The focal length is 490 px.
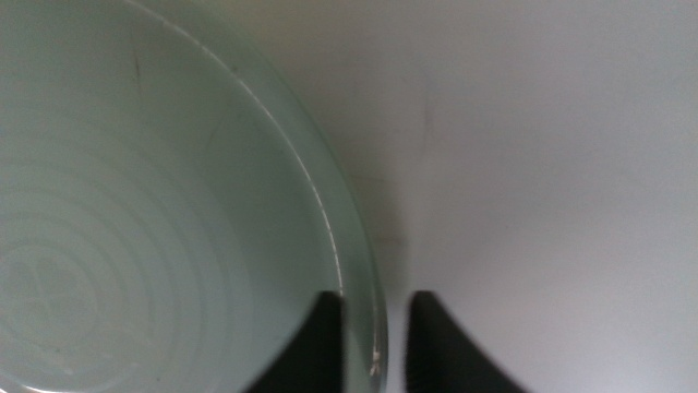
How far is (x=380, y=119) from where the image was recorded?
11.4cm

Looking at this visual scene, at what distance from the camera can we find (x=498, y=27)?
0.350ft

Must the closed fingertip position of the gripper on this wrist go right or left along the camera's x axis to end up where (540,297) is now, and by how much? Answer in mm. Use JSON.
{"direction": "right", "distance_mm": 41}

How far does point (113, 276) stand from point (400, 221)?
74 millimetres

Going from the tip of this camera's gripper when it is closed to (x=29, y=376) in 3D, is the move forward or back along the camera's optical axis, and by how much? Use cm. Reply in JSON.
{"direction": "forward", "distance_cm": 1.8}

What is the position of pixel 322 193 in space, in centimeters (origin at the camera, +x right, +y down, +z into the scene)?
(-0.5, -0.1, 11.6)

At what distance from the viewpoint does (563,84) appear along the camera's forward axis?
108 mm

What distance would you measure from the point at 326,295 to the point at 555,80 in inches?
2.75

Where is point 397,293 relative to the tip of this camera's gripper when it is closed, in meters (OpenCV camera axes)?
(0.007, -0.009, 0.004)

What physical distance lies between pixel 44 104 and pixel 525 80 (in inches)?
4.38

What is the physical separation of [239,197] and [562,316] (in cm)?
8.3

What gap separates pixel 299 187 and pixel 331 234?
0.045 ft

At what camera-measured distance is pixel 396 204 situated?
4.64 inches

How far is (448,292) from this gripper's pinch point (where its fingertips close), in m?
0.021

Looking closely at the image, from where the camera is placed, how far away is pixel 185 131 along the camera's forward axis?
0.114 meters

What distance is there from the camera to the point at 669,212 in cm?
11.2

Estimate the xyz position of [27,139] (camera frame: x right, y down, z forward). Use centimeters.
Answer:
(-7.6, -1.5, 12.0)

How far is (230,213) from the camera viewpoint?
0.118 meters

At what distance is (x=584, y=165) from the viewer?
0.112 m

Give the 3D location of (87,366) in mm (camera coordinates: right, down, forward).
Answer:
(-69, 45, 134)

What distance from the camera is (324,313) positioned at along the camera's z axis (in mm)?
102
